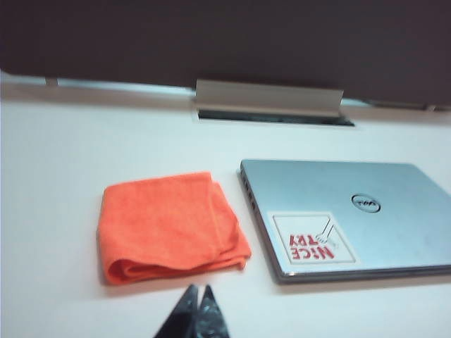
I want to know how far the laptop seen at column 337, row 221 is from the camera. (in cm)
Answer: 41.3 centimeters
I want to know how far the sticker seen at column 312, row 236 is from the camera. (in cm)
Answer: 38.3 centimeters
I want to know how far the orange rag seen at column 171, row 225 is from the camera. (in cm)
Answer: 37.8 centimeters
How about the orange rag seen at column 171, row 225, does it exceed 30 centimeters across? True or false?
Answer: False
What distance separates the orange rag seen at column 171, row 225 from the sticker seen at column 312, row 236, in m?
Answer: 0.168 meters
